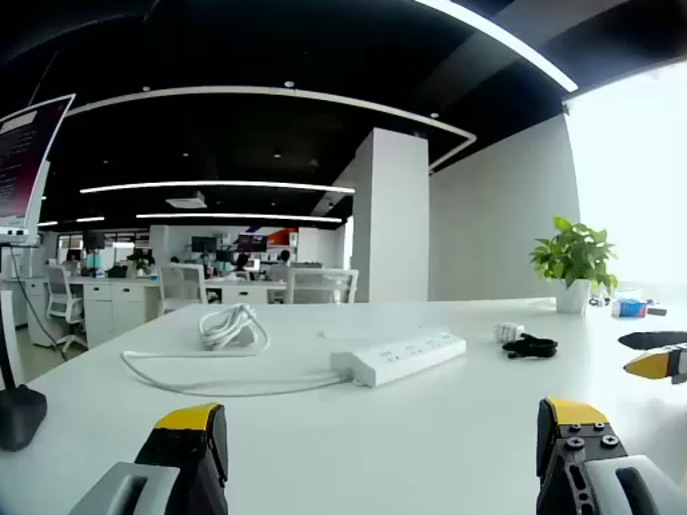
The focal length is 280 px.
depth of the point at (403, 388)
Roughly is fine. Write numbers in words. One foot
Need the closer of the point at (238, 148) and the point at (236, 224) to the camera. The point at (238, 148)
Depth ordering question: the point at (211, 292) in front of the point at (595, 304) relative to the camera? No
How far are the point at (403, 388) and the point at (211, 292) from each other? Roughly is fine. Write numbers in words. Eight feet
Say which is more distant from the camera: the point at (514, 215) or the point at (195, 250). The point at (195, 250)
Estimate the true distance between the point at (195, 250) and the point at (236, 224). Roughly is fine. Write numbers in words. Three feet
